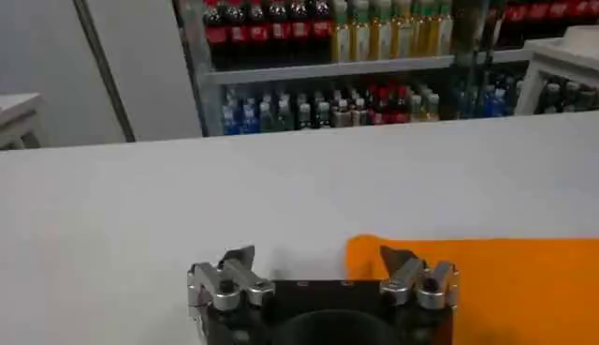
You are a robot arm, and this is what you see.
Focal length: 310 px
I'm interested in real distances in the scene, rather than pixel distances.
Prompt: Can you measure the spot at x=40, y=59 to the spot at x=413, y=97?
Response: Approximately 1867mm

Prompt: Can you measure the spot at x=129, y=82 to the spot at x=9, y=230?
Response: Approximately 1623mm

Prompt: Can you measure the spot at x=1, y=205 to the spot at x=317, y=77?
Response: Approximately 1168mm

Prompt: Estimate how far from the lens the spot at x=40, y=59 is.
Response: Approximately 1604mm

Prompt: How far is the spot at x=317, y=77 from where the picture was taken?
Response: Approximately 1338mm

Prompt: Given 100mm, is the spot at x=562, y=313 nearer the camera than that? Return a boolean.
Response: False

